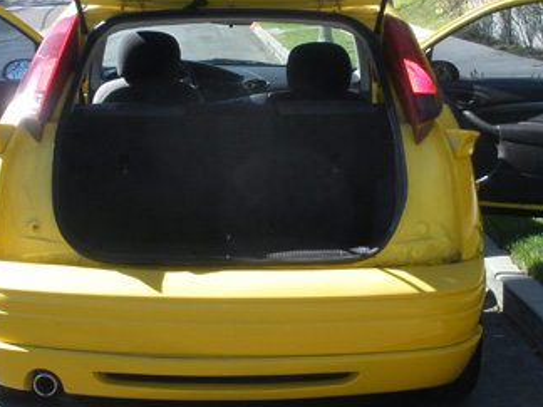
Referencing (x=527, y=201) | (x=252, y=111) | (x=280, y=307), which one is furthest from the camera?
(x=527, y=201)

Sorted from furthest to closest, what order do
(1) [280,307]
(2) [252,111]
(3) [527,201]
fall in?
(3) [527,201] > (2) [252,111] > (1) [280,307]

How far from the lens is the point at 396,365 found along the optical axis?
371 cm

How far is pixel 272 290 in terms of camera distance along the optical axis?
11.9 feet

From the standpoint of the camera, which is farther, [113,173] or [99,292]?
[113,173]

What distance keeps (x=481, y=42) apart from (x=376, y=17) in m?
3.11

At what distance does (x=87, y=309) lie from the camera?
3602mm

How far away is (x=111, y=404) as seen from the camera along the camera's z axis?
414 cm

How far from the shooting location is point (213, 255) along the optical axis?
4007mm

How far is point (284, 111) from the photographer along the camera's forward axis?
4.52m

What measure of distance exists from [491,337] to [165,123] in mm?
1867

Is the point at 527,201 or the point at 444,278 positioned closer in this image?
the point at 444,278

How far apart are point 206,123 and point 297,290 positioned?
4.04ft

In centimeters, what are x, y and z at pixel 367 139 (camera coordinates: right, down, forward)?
(42, -28, 463)

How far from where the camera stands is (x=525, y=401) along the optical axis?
438 cm

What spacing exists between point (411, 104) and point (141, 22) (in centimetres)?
124

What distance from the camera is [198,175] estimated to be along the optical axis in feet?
15.4

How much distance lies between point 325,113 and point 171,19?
2.53ft

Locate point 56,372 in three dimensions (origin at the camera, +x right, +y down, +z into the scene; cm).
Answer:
(-75, 59, 373)

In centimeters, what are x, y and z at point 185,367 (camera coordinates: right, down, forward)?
(-29, 55, 364)

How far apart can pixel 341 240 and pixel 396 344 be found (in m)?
0.96

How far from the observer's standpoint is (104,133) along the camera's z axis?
4566 millimetres

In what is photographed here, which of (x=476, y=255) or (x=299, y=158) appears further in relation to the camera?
(x=299, y=158)
